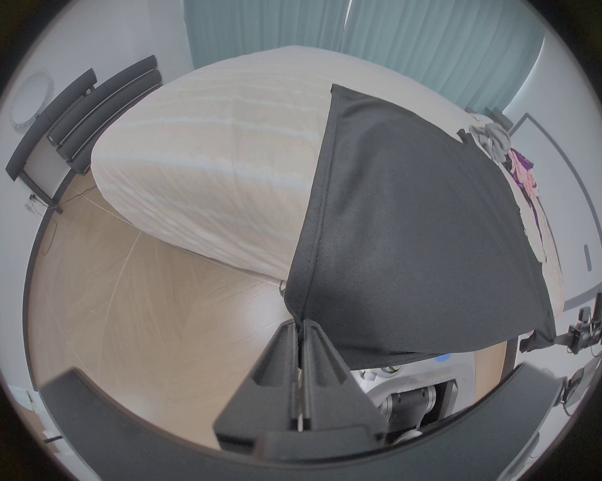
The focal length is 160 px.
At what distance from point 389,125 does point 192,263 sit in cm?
66.8

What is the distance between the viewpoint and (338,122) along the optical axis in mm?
191

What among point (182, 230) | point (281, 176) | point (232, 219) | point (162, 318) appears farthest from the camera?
point (162, 318)

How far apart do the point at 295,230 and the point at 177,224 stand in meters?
0.246

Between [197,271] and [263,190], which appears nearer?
[263,190]

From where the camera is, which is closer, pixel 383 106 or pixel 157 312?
pixel 383 106

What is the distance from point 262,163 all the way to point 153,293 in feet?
2.125

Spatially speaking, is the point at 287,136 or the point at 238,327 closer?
the point at 287,136

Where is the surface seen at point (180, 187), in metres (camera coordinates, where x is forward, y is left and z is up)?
(0.181, 0.159, 0.071)

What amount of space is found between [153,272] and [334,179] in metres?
0.703

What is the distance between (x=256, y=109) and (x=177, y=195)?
0.173m

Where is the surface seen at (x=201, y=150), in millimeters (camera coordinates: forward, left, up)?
(164, 120, 109)

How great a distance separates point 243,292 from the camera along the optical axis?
506 millimetres

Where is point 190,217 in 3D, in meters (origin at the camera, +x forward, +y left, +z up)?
(0.236, 0.181, 0.038)

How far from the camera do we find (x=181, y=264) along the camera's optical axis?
510mm

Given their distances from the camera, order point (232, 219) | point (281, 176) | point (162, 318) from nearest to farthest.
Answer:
point (281, 176) < point (232, 219) < point (162, 318)

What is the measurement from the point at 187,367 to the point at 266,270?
0.460 metres

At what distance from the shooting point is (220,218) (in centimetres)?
21.7

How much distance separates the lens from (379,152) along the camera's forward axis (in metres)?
0.179

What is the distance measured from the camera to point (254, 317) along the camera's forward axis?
48.2 cm

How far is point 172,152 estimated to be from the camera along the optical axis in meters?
0.162

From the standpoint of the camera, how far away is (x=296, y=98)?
9.01 inches

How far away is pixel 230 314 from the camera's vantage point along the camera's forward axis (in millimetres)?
473
